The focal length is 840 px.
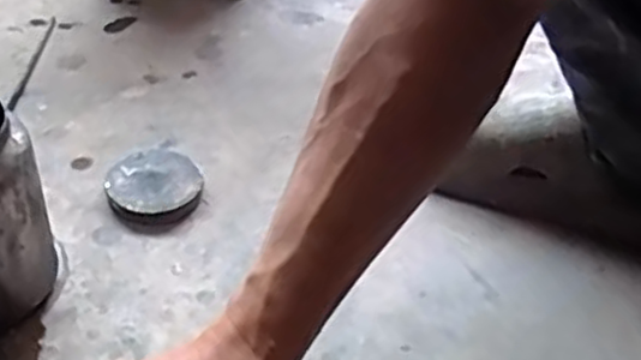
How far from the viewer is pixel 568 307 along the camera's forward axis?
0.604 m

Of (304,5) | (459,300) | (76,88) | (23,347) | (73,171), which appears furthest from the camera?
(304,5)

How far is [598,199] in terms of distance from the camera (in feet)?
2.117

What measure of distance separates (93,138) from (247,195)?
153 millimetres

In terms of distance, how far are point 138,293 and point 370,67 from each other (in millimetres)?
261

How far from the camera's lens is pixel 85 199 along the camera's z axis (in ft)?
2.125

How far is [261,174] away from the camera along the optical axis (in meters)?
0.688

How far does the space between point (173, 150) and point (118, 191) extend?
0.077 meters

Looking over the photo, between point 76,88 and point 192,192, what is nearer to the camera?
point 192,192

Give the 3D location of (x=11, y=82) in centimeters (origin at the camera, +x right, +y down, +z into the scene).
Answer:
(-28.6, -9.0, 75.0)

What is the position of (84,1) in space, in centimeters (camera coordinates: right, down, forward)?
(-25.4, -19.3, 88.0)

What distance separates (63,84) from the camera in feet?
2.497

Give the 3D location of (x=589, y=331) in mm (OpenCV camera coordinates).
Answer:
(179, 101, 590)

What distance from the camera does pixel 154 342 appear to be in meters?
0.554

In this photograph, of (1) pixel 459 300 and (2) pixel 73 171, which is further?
(2) pixel 73 171

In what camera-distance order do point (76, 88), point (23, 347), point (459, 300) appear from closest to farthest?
point (23, 347), point (459, 300), point (76, 88)

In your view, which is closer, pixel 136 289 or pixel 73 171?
pixel 136 289

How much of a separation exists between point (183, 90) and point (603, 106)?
14.46 inches

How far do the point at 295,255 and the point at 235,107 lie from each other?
36.6 centimetres

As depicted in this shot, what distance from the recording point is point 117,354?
0.544 m

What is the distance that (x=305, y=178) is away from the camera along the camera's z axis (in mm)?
425

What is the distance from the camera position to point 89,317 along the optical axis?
22.23 inches

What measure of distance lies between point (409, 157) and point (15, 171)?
0.240 metres
